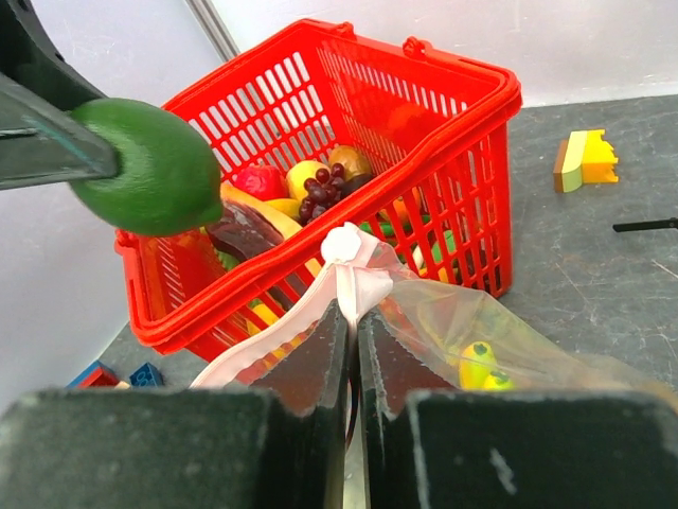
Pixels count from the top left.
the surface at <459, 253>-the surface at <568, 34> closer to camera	The surface at <459, 253>
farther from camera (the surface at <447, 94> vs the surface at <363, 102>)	The surface at <363, 102>
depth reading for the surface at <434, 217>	35.8 centimeters
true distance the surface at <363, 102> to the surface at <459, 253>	28.0 centimeters
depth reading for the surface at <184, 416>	3.3 centimeters
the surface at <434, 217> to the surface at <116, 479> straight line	34.2 centimeters
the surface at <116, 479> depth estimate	3.1 centimeters
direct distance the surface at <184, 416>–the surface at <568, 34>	74.3 centimeters
